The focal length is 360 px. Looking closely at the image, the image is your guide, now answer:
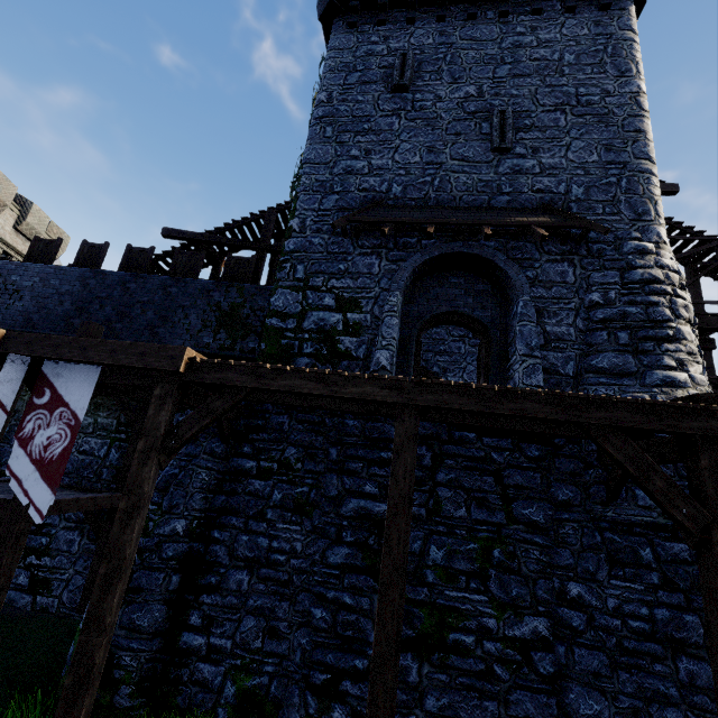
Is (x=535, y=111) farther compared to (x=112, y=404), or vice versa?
(x=112, y=404)

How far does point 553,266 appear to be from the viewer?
880 cm

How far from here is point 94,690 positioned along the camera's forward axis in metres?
4.89

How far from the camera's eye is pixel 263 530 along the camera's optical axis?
7.05m

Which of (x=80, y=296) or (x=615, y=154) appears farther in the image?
(x=80, y=296)

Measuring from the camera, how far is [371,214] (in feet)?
30.7

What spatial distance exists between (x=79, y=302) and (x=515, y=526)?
14584 millimetres

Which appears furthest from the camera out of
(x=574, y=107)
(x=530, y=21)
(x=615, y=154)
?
(x=530, y=21)

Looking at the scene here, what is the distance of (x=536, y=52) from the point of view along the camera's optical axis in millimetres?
11055

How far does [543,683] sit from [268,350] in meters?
8.22

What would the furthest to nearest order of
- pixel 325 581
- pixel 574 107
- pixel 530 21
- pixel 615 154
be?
pixel 530 21
pixel 574 107
pixel 615 154
pixel 325 581

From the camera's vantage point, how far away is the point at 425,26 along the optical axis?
12078mm

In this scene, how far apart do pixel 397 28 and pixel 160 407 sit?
47.1 ft

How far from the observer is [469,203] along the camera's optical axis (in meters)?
9.68

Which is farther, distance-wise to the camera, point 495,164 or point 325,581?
point 495,164

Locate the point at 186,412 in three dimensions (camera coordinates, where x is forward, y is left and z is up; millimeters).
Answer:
(11445, 5490, -1699)

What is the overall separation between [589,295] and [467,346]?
8.39 metres

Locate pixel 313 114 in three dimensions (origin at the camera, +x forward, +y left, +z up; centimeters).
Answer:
(1162, 147, 790)

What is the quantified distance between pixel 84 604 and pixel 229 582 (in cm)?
601

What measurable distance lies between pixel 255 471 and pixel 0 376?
15.7 feet

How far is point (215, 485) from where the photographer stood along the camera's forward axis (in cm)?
745

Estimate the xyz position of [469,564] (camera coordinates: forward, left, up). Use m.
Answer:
(6.51, -2.00, -3.73)

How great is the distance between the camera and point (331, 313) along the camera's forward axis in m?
9.20
